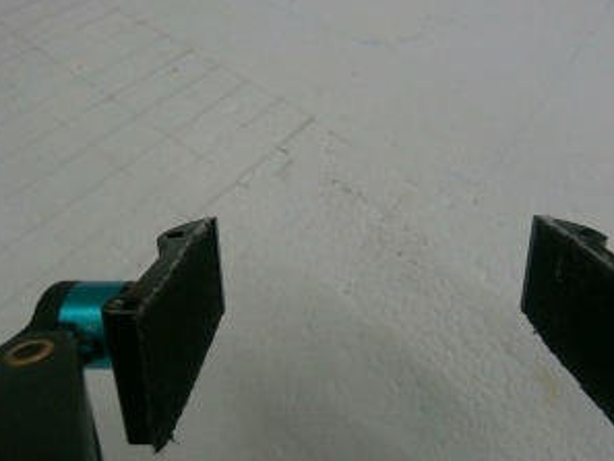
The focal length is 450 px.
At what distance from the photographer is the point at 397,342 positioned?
13.6 cm

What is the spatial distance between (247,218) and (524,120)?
13.1 centimetres

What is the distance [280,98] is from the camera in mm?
204

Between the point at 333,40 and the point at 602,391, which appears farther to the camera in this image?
the point at 333,40

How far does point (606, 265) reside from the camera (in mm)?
73

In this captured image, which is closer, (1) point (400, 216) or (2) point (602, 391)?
(2) point (602, 391)

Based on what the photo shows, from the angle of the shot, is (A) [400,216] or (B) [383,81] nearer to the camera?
(A) [400,216]

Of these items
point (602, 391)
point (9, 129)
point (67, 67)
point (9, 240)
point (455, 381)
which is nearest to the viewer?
point (602, 391)

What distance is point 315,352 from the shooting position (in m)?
0.135

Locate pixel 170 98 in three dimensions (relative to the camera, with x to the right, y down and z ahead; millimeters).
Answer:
(-61, -59, 203)

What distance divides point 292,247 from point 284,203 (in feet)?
0.065

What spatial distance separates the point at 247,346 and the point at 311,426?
0.098 ft

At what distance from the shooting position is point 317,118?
195 mm

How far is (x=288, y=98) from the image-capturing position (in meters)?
0.204

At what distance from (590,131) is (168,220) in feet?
0.600

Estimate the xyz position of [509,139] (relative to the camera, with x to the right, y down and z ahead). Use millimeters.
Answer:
(87, -39, 189)

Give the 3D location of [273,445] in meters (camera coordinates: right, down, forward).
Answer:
(-0.009, 0.057, 0.120)

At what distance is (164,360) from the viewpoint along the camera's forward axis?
0.234 feet

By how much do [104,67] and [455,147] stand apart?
0.166 m

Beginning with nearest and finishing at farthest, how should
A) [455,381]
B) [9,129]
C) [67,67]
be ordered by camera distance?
[455,381], [9,129], [67,67]

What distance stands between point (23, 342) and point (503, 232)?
0.148 m

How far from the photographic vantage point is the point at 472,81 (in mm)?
213

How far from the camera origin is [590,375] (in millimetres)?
78
